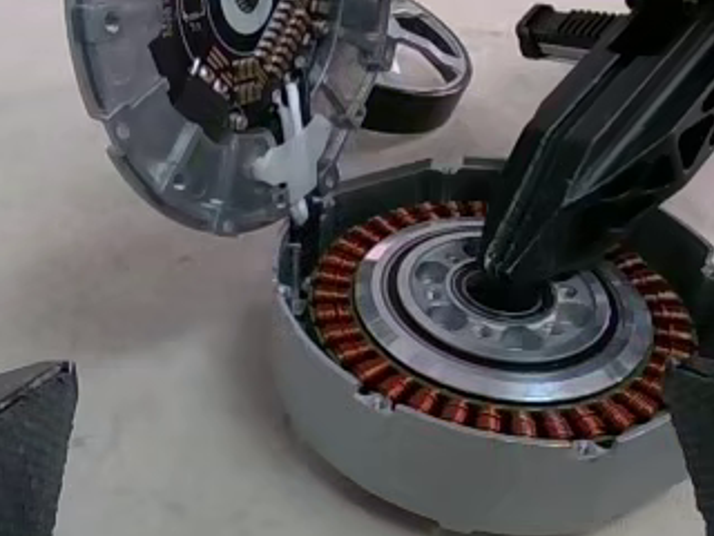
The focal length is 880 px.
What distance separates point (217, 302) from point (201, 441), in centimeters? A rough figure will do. Straight line: 4 cm.
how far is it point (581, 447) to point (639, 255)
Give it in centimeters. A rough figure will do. The distance is about 7 cm.
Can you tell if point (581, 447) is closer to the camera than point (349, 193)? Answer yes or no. Yes
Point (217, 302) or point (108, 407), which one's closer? Point (108, 407) is in front.
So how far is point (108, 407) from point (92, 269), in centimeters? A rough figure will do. Somewhere around 5 cm.
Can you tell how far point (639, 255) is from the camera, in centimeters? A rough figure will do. It's 19 cm away.
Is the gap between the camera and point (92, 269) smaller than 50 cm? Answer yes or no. Yes
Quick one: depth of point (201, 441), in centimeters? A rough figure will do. 16 cm from the camera.
